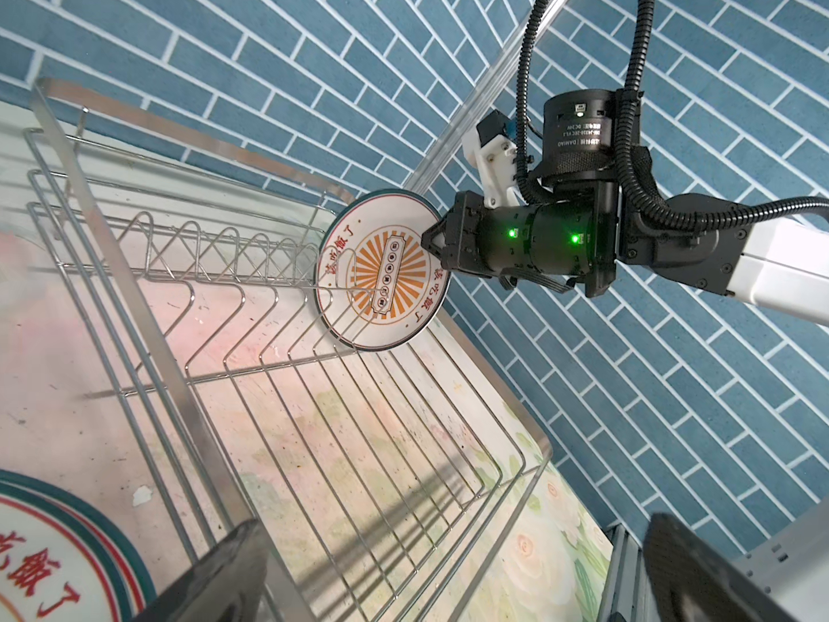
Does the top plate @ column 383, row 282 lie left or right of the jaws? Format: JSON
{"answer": "left"}
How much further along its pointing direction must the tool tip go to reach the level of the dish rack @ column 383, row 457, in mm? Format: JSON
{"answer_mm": 229}
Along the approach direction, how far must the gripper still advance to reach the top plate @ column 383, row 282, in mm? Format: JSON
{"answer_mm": 358}
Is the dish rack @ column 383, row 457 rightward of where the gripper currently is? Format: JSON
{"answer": false}
